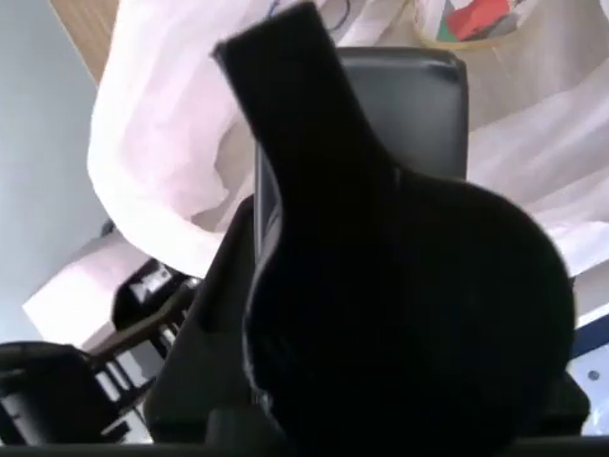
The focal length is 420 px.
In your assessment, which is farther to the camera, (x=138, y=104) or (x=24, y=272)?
(x=24, y=272)

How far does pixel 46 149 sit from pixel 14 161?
0.354 feet

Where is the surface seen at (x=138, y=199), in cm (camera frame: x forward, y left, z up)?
(17.9, 7.2, 1.3)

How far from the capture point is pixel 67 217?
1.203 meters

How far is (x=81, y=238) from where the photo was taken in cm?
120.6

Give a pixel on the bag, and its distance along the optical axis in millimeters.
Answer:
[173,140], 210 millimeters

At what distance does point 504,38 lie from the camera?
0.208 m

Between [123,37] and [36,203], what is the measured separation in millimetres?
1263

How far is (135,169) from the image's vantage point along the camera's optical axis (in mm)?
183

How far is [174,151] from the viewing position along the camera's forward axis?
0.690 feet

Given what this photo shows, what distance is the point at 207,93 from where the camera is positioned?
0.222 meters

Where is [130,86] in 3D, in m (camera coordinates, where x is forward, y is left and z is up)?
(0.175, 0.075, 0.061)

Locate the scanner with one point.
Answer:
[401,254]

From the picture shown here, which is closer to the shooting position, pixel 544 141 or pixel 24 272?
pixel 544 141

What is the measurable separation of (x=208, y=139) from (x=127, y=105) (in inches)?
2.31

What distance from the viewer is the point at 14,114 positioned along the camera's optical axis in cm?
119.6

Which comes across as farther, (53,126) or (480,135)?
(53,126)

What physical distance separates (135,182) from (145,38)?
60mm

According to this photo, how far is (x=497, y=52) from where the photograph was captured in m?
0.209
